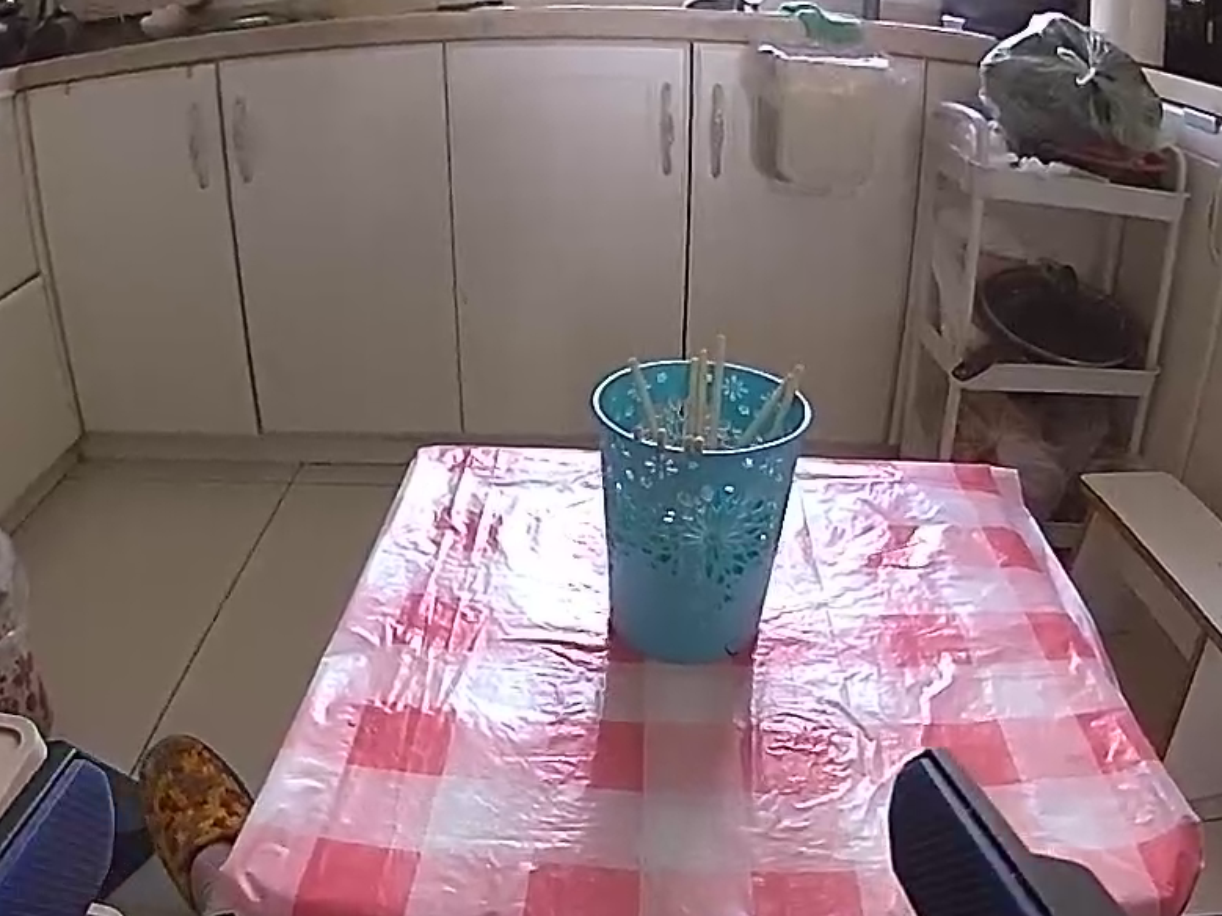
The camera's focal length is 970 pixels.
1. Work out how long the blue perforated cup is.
19.2 centimetres
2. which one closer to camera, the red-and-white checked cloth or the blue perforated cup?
the red-and-white checked cloth
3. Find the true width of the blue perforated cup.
10.9 centimetres
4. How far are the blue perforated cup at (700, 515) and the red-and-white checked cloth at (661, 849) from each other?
18.7 centimetres
